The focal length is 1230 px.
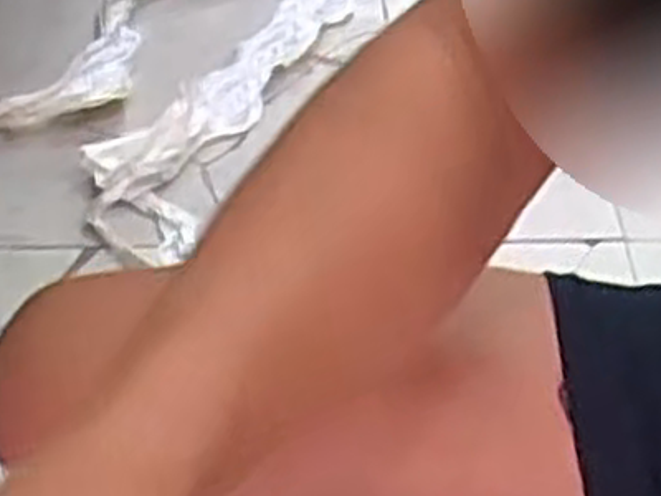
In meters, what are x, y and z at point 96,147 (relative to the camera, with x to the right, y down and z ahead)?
(-0.208, -0.089, 1.083)

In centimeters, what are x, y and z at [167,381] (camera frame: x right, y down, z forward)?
(-4.4, 3.6, 32.9)

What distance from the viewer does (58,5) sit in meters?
1.27

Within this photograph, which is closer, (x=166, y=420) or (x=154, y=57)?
(x=166, y=420)

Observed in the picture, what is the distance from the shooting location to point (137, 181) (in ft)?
3.58

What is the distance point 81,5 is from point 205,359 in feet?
3.32

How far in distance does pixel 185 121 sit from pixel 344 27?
0.24m

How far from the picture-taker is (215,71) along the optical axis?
1.20 meters

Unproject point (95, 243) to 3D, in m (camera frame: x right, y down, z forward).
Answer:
(-0.205, -0.004, 1.058)

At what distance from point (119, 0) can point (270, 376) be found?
959 mm

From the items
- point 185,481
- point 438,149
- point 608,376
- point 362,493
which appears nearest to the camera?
point 185,481

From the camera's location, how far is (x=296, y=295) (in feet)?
1.17

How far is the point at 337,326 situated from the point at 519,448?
201 mm

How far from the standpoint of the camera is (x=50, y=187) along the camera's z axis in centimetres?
108.5

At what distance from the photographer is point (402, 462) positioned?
540 mm

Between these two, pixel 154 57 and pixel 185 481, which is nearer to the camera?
pixel 185 481

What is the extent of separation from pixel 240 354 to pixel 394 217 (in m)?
0.08

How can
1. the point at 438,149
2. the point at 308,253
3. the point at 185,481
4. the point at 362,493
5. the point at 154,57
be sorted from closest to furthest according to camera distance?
the point at 185,481
the point at 308,253
the point at 438,149
the point at 362,493
the point at 154,57

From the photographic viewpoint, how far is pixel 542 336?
582mm

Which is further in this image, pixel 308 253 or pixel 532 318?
pixel 532 318

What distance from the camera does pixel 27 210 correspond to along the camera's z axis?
3.506ft

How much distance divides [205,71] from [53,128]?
16.2 centimetres

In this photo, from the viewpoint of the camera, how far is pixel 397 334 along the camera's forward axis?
0.40 m
